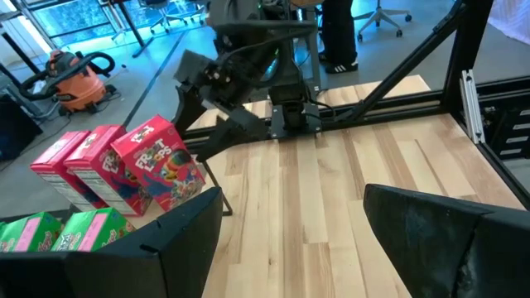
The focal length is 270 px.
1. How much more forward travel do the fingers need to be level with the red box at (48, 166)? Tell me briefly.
Approximately 20.6 cm.
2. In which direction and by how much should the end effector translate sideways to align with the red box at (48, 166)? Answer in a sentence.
It comes to 28.4 cm to the left.
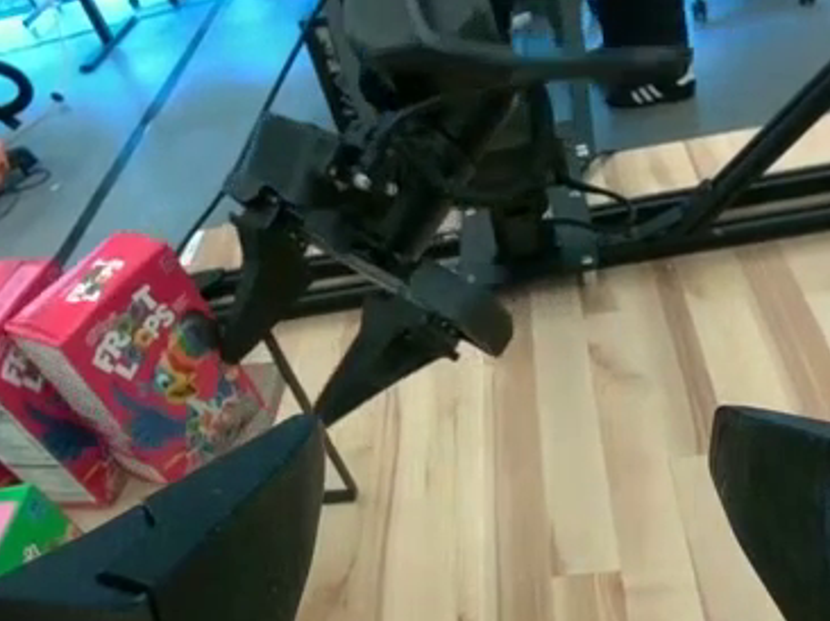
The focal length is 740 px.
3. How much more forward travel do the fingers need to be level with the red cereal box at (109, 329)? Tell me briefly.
Approximately 21.6 cm.
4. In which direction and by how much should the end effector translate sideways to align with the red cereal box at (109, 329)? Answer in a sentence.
It comes to 16.5 cm to the left.
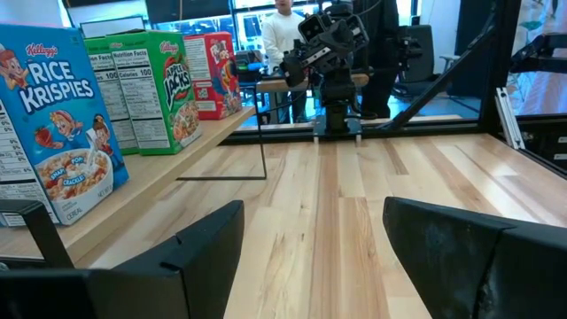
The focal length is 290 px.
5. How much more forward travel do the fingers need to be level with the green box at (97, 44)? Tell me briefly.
Approximately 19.7 cm.
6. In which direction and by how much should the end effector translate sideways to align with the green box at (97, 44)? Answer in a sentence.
It comes to 19.2 cm to the left.
